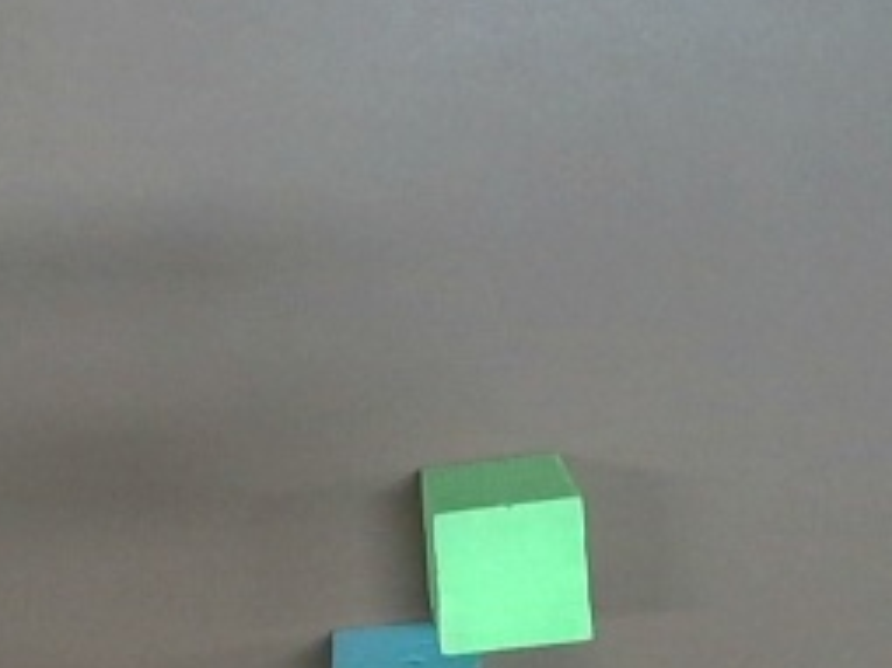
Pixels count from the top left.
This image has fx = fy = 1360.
> Estimate how far from the lens the green cube located at 508,550 is.
528mm.
> Quick check: the green cube located at 508,550 wider than 96mm?
No.
